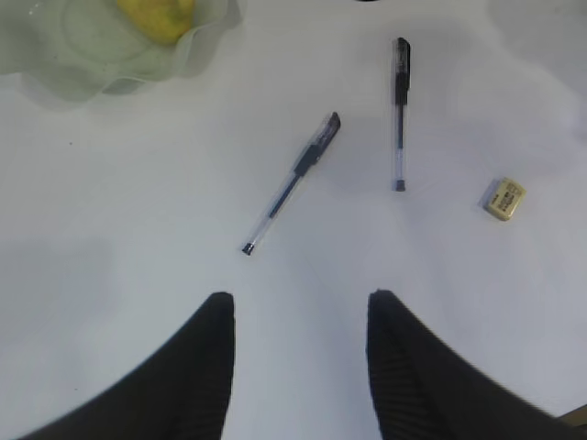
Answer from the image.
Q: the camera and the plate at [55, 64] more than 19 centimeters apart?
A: yes
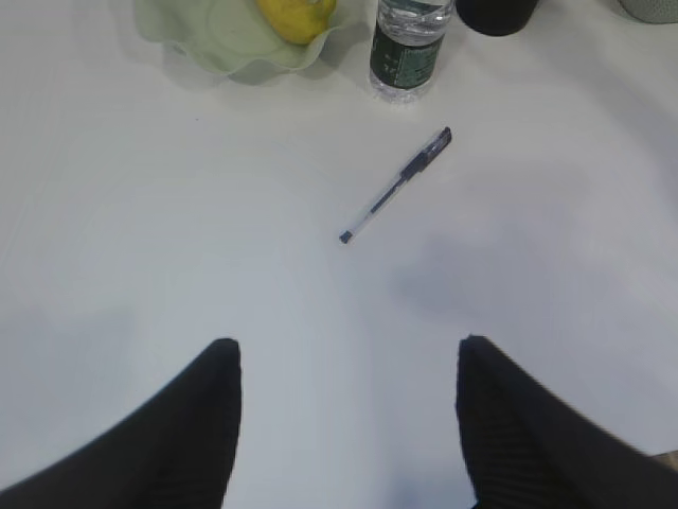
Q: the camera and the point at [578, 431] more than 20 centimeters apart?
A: no
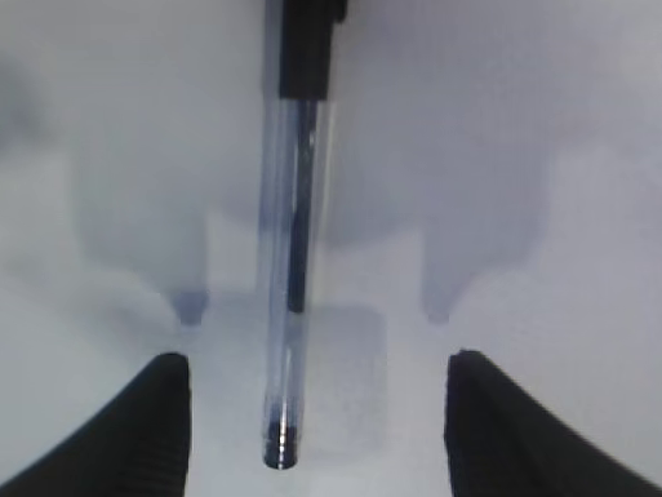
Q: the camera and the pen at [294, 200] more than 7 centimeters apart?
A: yes
